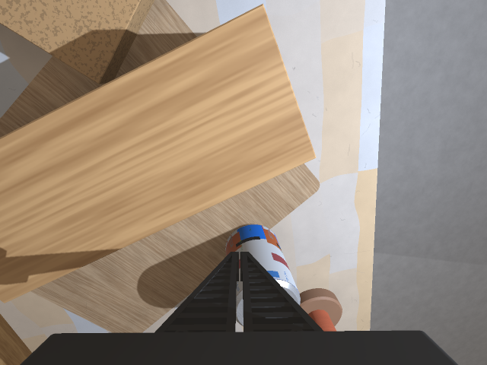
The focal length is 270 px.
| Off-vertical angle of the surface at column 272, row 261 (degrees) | 0 |
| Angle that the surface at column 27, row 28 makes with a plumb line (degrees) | 90 |
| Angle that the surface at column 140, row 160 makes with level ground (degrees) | 0 |
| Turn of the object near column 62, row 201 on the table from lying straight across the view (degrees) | 24 |
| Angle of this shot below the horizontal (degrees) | 65 |
